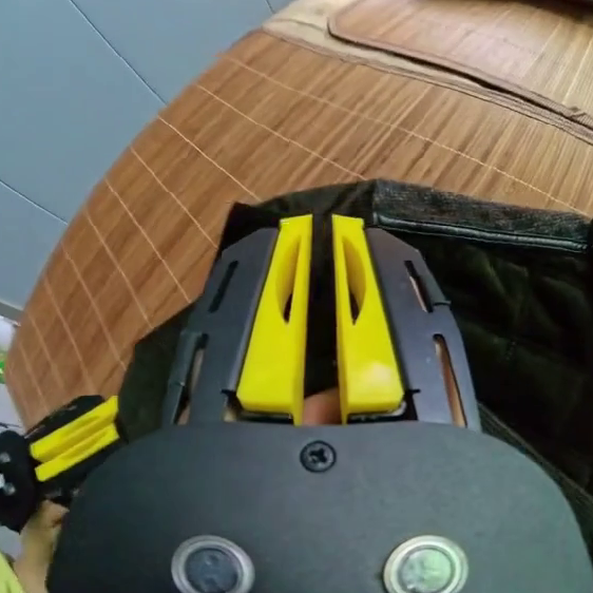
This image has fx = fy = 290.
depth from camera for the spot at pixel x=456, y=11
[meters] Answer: About 0.194 m from the camera.
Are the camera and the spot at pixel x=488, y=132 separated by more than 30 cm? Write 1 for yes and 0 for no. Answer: 0
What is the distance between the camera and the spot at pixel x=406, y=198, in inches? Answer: The spot at pixel x=406, y=198 sits about 6.6 in away.
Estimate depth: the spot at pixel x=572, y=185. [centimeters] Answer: 12.9 cm.
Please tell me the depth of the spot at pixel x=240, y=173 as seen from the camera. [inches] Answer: The spot at pixel x=240, y=173 sits about 9.9 in away.
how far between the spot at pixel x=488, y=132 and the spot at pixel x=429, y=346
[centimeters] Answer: Straight line: 19.1 cm.
